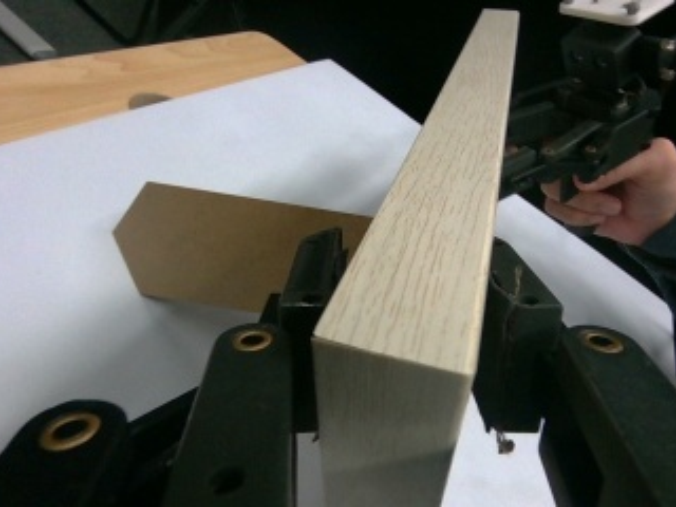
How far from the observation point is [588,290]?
46.0 centimetres

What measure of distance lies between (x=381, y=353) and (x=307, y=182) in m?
0.332

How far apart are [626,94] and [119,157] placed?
32.7cm

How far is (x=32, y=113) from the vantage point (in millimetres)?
338

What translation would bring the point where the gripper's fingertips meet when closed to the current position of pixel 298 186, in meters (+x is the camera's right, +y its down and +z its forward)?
(-0.046, -0.062, 0.262)

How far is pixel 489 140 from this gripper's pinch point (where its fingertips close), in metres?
0.044

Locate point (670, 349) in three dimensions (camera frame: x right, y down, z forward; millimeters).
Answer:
(339, 98, 450)

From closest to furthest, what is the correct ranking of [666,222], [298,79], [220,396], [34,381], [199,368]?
[220,396] < [34,381] < [199,368] < [666,222] < [298,79]

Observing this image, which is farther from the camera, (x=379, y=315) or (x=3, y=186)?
(x=3, y=186)

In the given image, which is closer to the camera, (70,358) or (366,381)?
(366,381)

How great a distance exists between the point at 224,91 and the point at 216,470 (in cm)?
42.3

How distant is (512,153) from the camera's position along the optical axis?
0.278 metres

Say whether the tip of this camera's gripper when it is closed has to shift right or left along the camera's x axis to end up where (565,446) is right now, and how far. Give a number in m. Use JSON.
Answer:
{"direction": "right", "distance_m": 0.019}

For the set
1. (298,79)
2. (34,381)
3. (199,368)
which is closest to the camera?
(34,381)

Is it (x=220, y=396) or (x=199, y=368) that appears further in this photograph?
(x=199, y=368)

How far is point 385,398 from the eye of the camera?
0.216 feet

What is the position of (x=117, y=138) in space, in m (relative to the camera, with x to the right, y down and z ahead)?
(-0.155, -0.081, 0.328)

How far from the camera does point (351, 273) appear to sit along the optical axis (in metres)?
0.073

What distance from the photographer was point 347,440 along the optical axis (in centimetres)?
7.5

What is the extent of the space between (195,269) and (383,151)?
0.946 ft

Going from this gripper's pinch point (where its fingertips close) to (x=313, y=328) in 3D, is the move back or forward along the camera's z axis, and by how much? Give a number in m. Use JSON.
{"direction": "back", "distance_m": 0.034}

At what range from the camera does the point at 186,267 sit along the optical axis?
0.242 m

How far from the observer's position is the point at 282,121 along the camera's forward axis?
0.432 meters

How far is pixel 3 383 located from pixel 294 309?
188 millimetres

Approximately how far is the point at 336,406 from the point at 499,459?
0.251 metres

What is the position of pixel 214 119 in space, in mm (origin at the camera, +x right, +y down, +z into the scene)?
(-104, -113, 390)

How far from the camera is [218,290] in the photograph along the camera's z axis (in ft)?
0.781
